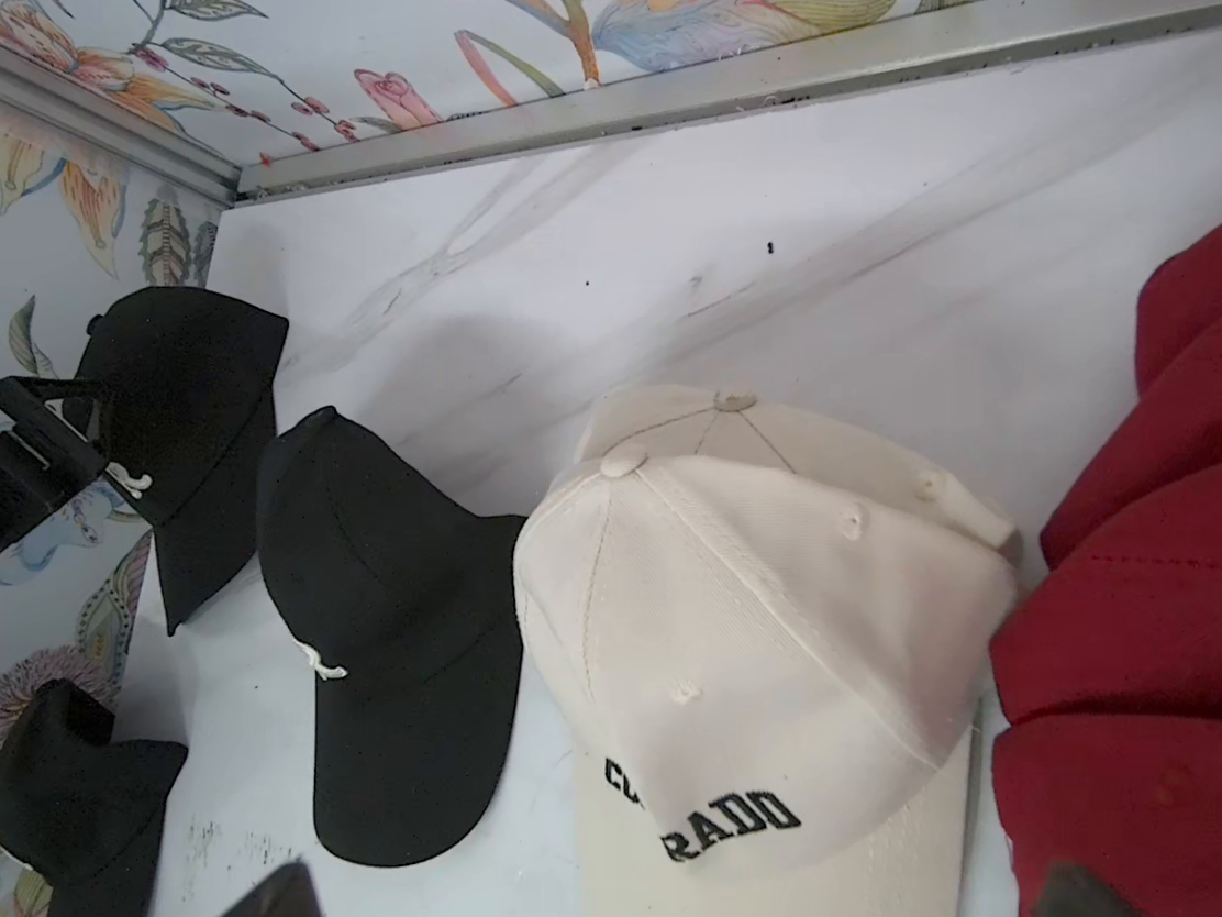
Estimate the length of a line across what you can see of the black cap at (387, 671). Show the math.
Real span ≈ 20.2 cm
Edge pixels: (385, 866), (391, 450)
Span in pixels = √((391 − 385)² + (866 − 450)²) = 416 px
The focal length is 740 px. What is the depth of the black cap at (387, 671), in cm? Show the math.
Depth = focal length × real span ÷ span in pixels = 740 × 20.2 ÷ 416 = 35.9 cm
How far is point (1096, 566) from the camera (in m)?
0.183
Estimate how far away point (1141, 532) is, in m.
0.174
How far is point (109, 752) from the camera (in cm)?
51.3
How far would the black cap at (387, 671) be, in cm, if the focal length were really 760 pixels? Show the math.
Depth = focal length × real span ÷ span in pixels = 760 × 20.2 ÷ 416 = 36.9 cm
